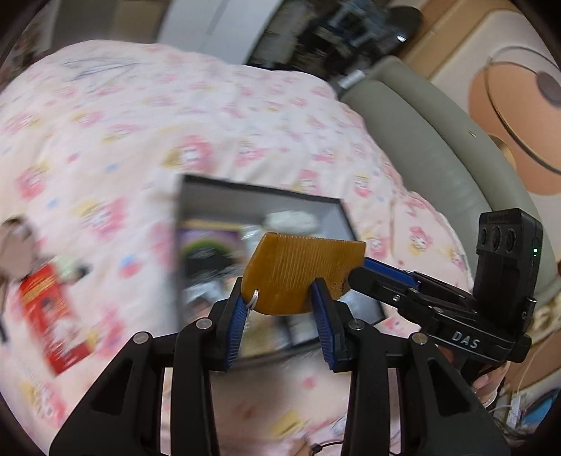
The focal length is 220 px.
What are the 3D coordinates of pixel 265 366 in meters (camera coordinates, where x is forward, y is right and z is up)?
(0.235, -0.017, -0.175)

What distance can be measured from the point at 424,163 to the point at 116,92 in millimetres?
1187

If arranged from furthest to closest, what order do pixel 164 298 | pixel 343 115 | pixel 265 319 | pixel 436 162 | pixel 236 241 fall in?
pixel 343 115 > pixel 436 162 > pixel 236 241 > pixel 265 319 > pixel 164 298

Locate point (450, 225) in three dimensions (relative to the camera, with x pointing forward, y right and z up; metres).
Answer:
(0.659, 0.685, 0.014)

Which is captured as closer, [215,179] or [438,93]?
[215,179]

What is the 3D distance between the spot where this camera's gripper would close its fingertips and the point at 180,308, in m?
0.158

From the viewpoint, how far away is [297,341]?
0.279 metres

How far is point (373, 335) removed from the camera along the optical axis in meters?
0.070

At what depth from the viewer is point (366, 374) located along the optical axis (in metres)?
0.051

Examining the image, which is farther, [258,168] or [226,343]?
[258,168]

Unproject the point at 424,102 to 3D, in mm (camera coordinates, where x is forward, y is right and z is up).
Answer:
(792, 763, 664)

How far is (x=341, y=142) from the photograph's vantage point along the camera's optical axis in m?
0.700

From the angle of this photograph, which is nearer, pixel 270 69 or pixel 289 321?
pixel 289 321

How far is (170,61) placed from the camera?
1.929 feet

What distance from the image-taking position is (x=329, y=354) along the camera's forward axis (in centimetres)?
7.0

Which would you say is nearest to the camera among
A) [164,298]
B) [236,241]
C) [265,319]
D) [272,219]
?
[164,298]

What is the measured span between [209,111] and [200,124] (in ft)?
0.457

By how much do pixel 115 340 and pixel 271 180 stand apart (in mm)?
410

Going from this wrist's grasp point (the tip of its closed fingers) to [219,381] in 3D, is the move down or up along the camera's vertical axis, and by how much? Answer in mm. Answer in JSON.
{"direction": "down", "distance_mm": 142}

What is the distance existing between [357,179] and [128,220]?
0.598 metres

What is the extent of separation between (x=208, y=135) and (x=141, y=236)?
0.242m

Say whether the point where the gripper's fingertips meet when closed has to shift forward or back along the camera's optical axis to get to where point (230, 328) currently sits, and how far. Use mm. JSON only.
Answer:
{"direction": "back", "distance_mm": 50}

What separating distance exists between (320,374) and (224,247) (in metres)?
0.228

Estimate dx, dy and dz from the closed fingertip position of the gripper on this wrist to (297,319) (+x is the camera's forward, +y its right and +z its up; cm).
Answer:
(17.1, 2.9, -9.9)

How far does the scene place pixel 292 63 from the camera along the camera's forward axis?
146.6cm

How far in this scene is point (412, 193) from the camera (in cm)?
64.5

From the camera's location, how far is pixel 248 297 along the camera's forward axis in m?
0.103
